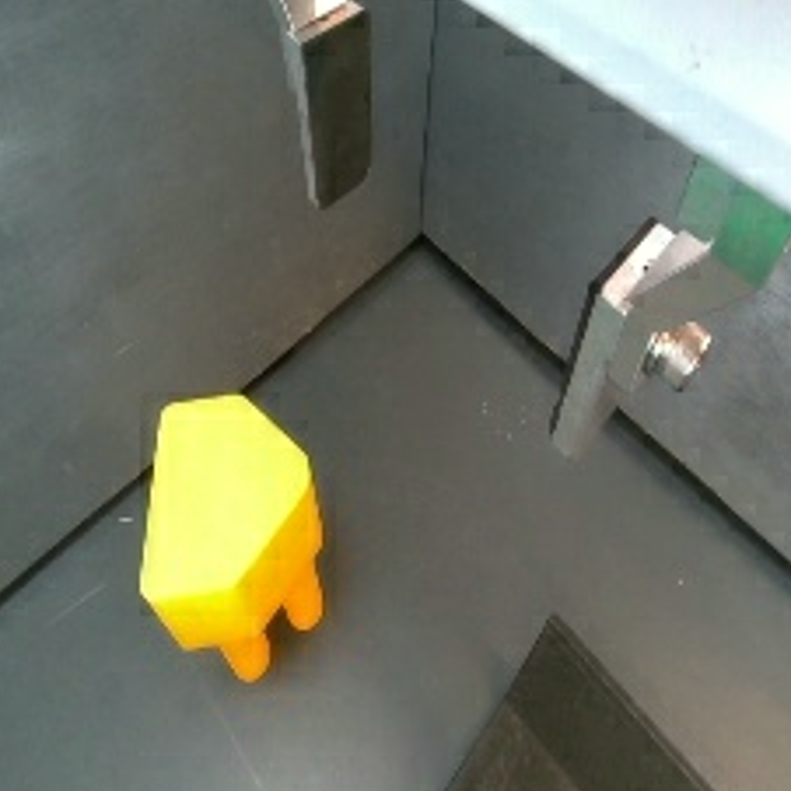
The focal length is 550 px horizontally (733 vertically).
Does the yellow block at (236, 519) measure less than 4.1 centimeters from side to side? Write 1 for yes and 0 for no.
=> 0
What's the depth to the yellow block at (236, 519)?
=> Close to 20.0 centimeters.
